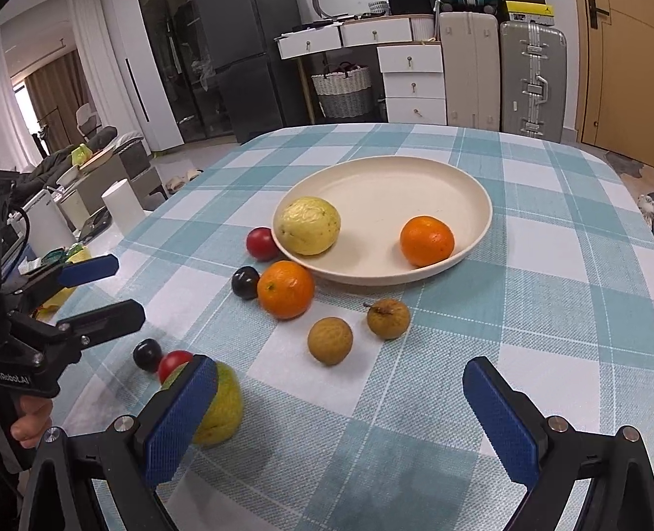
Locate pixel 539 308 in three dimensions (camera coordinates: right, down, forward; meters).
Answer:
(0.149, 0.029, 0.173)

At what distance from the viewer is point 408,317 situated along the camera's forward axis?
174 millimetres

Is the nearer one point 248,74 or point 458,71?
point 458,71

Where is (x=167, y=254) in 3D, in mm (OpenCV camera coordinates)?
(-192, -15, 326)

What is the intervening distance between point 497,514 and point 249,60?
2.21 metres

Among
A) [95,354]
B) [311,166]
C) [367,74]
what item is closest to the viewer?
[95,354]

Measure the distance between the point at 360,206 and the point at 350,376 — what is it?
0.592 ft

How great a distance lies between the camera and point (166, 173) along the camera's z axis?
2310 mm

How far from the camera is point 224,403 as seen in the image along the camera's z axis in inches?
5.42

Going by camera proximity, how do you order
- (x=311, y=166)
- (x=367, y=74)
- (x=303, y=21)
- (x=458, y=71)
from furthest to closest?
(x=303, y=21), (x=367, y=74), (x=458, y=71), (x=311, y=166)

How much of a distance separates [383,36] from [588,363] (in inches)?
66.07

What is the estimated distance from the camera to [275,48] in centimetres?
156.1

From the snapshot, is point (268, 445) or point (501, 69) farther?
point (501, 69)

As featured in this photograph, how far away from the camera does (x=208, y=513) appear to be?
0.12m

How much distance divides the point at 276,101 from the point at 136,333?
1938 mm

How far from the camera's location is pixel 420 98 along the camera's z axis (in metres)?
1.40

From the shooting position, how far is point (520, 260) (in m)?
0.21

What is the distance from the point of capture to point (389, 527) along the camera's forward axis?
10.2 centimetres

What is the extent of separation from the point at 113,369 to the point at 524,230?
396mm

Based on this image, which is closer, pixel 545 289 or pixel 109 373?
pixel 545 289

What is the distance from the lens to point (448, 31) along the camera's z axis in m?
1.05

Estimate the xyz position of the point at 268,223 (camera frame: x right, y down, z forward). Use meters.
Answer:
(-0.063, -0.046, 0.321)

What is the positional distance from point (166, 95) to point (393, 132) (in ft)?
9.03
